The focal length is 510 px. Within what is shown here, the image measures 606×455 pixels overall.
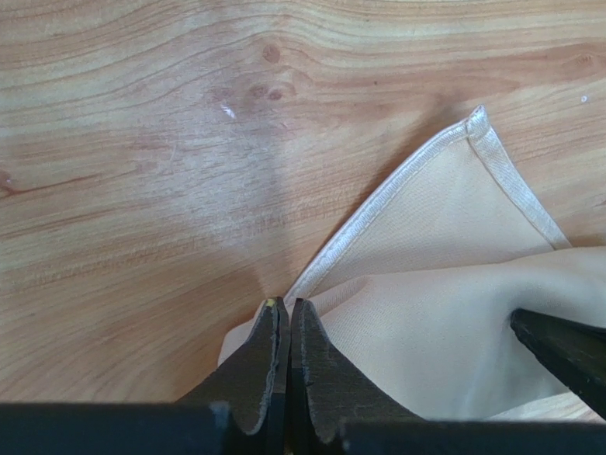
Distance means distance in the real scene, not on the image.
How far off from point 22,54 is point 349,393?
0.105 meters

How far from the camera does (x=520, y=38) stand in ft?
0.620

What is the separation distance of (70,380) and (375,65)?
0.132m

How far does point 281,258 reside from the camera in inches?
6.45

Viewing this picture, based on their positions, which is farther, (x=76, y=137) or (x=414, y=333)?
(x=414, y=333)

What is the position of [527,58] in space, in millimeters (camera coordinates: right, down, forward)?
(84, -63, 193)

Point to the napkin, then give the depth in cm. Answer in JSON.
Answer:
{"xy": [455, 303], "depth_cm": 18.4}

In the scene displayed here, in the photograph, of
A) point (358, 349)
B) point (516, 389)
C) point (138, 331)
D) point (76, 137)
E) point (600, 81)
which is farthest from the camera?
point (600, 81)

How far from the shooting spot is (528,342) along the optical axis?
0.179 m

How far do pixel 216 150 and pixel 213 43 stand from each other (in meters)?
0.028

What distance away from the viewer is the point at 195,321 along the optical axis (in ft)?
0.507

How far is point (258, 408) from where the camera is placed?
0.072 metres

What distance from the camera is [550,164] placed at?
0.216 meters

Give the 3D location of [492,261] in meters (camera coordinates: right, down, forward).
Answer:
(0.078, 0.014, 0.208)

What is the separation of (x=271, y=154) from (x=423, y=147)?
0.057 metres

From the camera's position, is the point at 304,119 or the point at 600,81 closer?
the point at 304,119

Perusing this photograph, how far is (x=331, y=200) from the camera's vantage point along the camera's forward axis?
168 millimetres

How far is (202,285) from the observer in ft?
0.500
